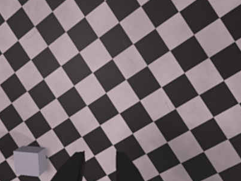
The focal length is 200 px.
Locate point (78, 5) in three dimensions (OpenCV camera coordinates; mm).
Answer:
(-43, -87, 211)

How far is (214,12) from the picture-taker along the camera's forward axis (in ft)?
0.627

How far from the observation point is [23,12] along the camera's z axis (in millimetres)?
222

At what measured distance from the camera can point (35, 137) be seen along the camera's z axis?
0.239 meters

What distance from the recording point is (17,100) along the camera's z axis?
0.237 metres

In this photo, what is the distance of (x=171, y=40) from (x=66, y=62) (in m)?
0.111

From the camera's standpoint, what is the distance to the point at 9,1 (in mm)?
223

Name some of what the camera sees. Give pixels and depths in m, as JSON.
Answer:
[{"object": "block", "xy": [30, 160], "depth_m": 0.225}]

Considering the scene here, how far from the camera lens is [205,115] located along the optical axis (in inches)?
8.02

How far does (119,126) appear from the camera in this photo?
0.220 metres

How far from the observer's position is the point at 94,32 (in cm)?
21.2

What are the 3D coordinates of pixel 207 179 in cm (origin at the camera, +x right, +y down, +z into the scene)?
(8.8, 9.0, 21.1)
